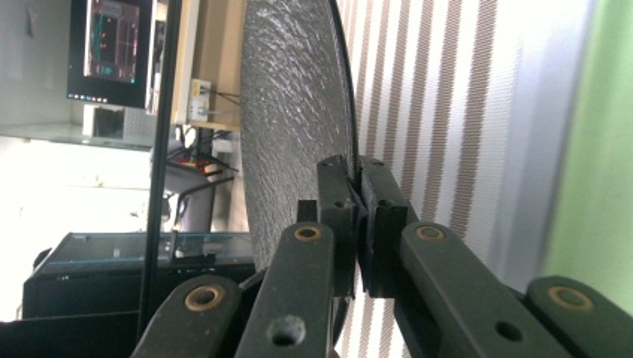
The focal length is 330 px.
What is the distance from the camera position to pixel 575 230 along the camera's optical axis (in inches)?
5.17

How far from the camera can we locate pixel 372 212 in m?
0.085

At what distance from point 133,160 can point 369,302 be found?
14.381ft

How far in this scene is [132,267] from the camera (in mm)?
1259

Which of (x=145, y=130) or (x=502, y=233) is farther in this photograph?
(x=145, y=130)

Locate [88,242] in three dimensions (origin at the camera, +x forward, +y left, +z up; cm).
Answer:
(160.4, 113.4, -31.7)

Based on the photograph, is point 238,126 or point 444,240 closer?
point 444,240

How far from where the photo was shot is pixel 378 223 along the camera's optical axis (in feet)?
0.270

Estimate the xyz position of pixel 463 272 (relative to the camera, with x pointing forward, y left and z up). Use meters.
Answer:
(0.062, -0.028, -0.018)

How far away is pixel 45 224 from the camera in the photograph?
144.61 inches

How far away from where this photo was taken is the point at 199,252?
4.988 ft

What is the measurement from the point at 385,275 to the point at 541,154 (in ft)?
0.376

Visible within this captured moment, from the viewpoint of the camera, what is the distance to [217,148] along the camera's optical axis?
3506mm

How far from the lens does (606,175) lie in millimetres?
125

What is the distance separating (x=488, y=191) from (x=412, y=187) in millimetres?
54

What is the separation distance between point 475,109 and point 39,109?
15.376 feet

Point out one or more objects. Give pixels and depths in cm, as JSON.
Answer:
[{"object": "plate", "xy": [291, 112], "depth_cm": 18.7}]

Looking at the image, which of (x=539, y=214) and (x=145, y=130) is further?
(x=145, y=130)
